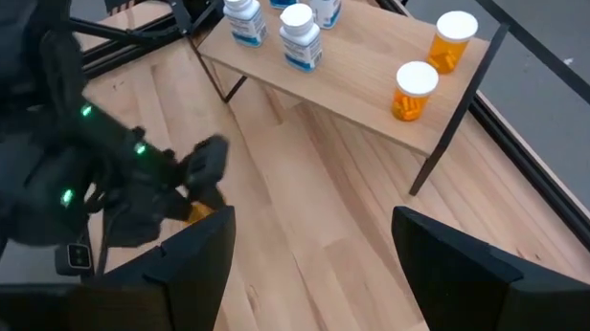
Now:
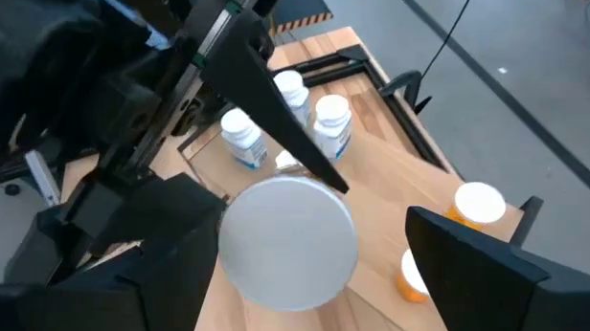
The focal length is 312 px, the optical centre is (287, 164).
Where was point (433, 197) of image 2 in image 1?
[418, 44]
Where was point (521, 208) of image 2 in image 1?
[489, 40]
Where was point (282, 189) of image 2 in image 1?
out of view
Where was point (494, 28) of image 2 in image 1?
out of view
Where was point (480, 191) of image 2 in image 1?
[458, 17]
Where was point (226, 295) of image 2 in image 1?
[245, 170]
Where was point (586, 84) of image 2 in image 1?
out of view
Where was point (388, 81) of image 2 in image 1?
out of view
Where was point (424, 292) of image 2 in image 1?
[416, 93]
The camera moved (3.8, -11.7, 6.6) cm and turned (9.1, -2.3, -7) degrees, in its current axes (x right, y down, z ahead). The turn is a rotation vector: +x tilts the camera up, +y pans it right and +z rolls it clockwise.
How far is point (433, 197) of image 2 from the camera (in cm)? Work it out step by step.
In image 1: (418, 44)
Lens distortion: small
With the camera's turn undone = (418, 44) rotated by (-9.1, 2.3, 7) degrees = (437, 113)
Parallax in y = 113 - 197 = -84 px
Pixels from centre = 113 - 164 = -51 px
Depth = (focal length * move down - pixels from centre * move ahead) / parallax = (312 * (-11.7) - (-51) * 6.6) / (-84) = (-3650.4 - (-336.6)) / (-84) = -3313.8 / (-84) = 39.5 cm
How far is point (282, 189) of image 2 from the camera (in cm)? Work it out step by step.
In image 1: out of view, so can't triangulate
Depth by eye: about 10.1 cm
